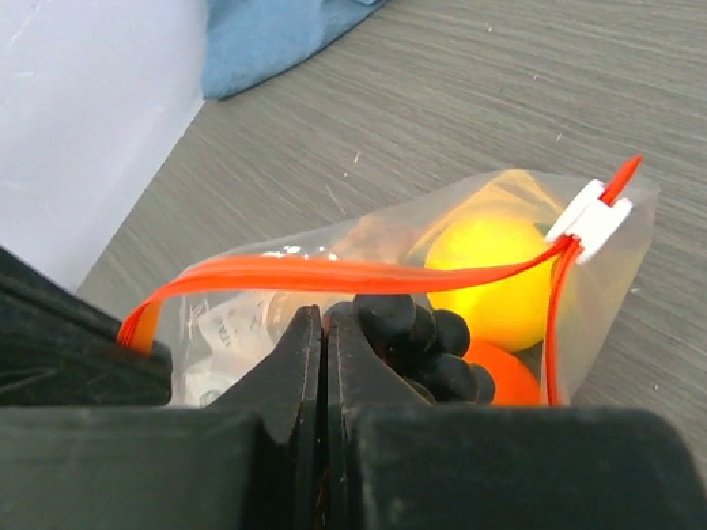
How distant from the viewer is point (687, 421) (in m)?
0.275

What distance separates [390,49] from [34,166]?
0.402m

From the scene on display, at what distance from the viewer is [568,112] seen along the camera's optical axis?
1.194 ft

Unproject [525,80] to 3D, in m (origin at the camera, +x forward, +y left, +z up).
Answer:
(0.390, -0.125, 0.134)

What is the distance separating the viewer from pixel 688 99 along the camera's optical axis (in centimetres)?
32.7

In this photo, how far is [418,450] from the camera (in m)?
0.033

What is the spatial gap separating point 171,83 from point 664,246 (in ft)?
1.781

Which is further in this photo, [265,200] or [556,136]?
[265,200]

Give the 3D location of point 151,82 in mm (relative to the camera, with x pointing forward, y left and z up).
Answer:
(606, 235, 213)

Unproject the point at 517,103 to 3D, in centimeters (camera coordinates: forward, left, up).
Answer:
(38.7, -11.8, 11.6)

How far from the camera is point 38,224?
60.0 centimetres

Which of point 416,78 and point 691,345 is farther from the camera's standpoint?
point 416,78

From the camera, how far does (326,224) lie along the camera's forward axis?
17.36 inches

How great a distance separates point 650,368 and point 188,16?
0.575 m

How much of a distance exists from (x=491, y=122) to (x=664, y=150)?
11.5 centimetres

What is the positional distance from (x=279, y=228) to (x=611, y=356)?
27.9 centimetres

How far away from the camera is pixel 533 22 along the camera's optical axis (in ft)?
1.320

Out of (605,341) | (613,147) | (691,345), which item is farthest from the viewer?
(613,147)

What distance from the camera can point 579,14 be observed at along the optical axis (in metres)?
0.385

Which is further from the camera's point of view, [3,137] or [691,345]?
[3,137]

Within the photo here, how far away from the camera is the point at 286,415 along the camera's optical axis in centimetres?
7.7

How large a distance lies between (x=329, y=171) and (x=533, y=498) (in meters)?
0.439

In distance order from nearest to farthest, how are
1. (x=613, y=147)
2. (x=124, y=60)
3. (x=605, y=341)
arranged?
(x=605, y=341), (x=613, y=147), (x=124, y=60)
